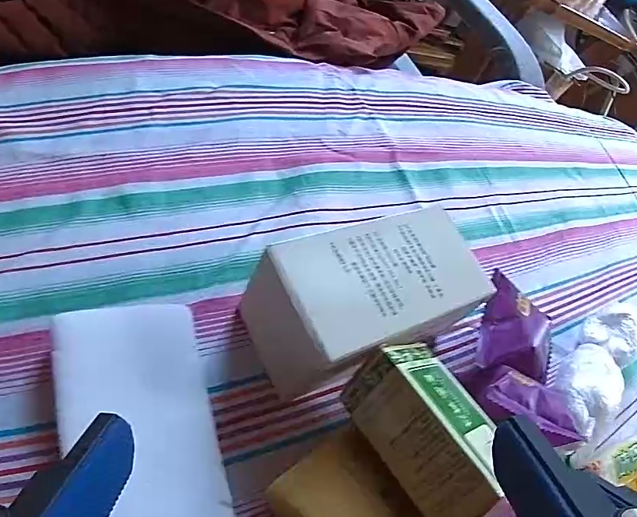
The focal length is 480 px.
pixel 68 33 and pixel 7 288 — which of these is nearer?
pixel 7 288

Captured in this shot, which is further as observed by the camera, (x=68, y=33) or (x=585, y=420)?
(x=68, y=33)

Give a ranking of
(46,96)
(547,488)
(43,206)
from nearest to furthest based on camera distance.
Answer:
(547,488) < (43,206) < (46,96)

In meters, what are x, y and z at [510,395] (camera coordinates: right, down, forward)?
(0.083, 0.058, 0.190)

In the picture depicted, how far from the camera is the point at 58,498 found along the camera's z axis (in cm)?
7.4

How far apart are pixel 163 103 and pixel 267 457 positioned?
20.3 cm

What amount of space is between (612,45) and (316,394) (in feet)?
3.723

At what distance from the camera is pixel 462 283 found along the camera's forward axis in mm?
202

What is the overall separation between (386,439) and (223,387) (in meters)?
0.071

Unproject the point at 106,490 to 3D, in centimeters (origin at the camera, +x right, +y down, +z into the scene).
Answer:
(-5.0, 5.4, 9.5)

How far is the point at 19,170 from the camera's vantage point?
205 mm

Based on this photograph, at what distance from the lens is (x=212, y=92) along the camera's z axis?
282 millimetres

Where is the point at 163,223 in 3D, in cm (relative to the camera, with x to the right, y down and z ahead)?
(-7.4, -1.7, 22.1)

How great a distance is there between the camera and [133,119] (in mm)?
248

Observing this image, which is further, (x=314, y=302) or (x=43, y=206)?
(x=43, y=206)

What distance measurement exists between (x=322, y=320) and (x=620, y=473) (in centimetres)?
20.5

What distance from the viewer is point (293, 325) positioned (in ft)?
0.563

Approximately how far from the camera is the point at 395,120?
33.3cm

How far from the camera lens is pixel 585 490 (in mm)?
76

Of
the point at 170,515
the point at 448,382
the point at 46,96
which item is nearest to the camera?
the point at 170,515

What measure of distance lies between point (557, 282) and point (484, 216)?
2.78 inches

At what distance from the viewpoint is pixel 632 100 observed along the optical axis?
156.3 centimetres

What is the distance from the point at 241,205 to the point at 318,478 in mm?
143
